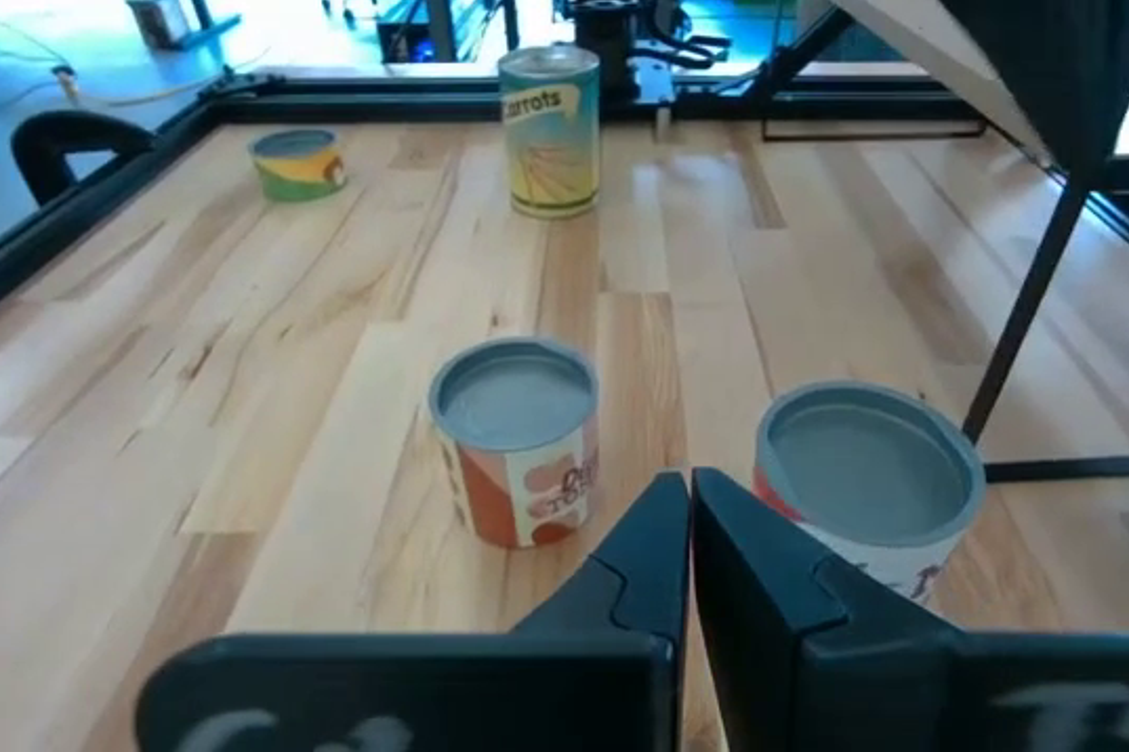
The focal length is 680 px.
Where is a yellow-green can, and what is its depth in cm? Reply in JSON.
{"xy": [547, 72], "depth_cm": 43.0}
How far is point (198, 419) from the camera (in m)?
0.326
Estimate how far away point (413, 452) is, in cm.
31.0
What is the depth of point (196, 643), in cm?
24.5
